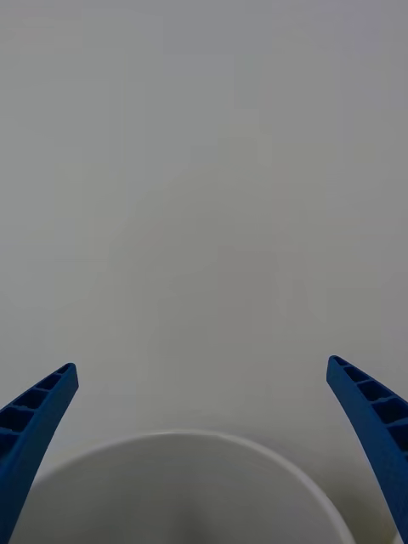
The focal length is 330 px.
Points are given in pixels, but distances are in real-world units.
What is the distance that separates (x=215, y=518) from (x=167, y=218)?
0.23 meters

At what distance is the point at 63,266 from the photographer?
309 millimetres

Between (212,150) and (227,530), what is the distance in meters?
0.28

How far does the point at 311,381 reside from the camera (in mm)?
241

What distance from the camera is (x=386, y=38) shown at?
0.23 meters

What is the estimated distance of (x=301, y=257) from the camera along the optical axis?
0.24 meters

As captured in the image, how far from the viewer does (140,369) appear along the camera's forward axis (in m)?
0.29

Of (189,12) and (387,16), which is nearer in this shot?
(387,16)

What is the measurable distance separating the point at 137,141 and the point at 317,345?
222mm

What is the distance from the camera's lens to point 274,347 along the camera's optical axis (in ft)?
0.82

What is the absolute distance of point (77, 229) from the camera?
0.30 m

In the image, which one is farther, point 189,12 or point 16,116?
point 16,116

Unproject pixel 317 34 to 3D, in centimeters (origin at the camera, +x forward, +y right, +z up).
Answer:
(24.2, 8.4, 17.5)

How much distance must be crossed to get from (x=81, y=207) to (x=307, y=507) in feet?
0.92

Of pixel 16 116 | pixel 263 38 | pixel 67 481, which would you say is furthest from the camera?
pixel 16 116

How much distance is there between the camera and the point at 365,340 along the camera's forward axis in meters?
0.23

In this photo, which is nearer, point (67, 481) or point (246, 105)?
point (67, 481)

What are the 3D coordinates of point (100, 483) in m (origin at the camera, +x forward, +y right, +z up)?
(0.234, -0.072, -0.149)

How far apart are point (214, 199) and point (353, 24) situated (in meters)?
0.16

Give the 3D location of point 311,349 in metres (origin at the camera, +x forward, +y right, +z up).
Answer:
(0.242, 0.079, -0.056)

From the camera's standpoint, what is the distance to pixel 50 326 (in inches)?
12.73

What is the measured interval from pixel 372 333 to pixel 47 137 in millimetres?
325

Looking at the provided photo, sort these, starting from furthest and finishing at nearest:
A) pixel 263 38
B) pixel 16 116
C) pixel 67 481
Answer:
pixel 16 116, pixel 263 38, pixel 67 481
